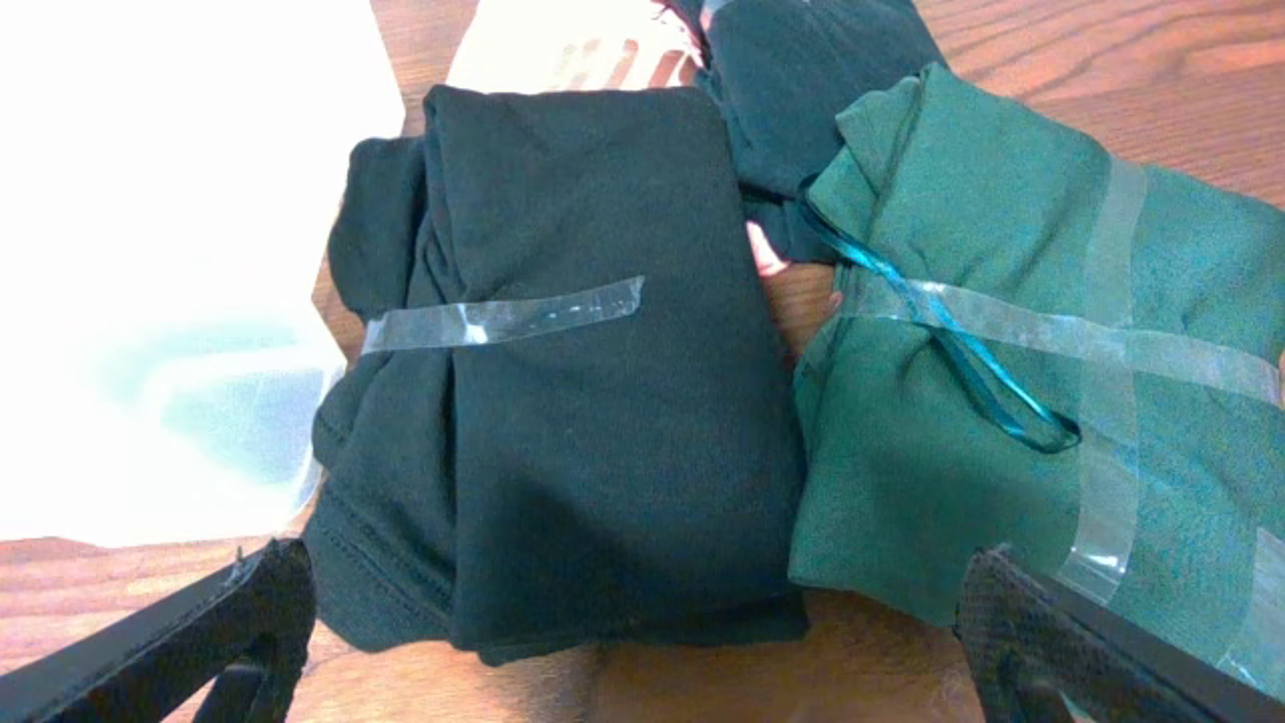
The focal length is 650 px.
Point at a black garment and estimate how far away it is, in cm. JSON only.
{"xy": [555, 513], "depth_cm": 16.8}
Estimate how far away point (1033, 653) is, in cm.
7.9
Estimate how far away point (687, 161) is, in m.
0.208
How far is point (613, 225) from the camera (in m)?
0.199
